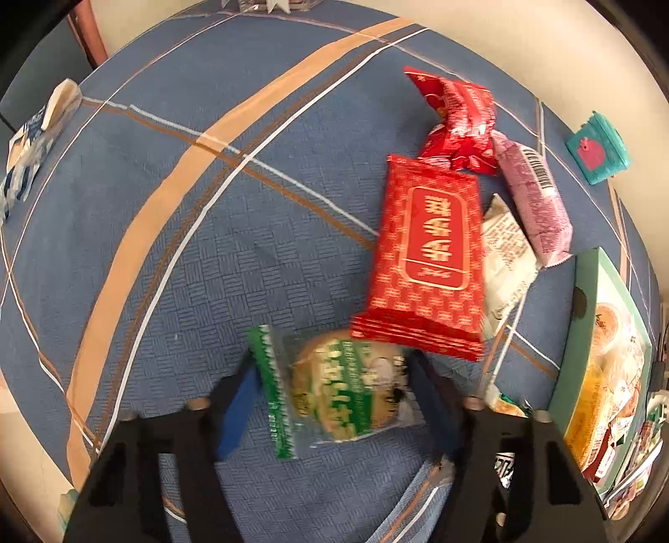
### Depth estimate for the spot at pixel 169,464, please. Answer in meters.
0.098 m

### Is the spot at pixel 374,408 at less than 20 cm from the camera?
Yes

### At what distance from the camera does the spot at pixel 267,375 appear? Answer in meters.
0.100 m

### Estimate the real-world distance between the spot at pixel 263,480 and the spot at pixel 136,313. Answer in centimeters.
11.4 cm

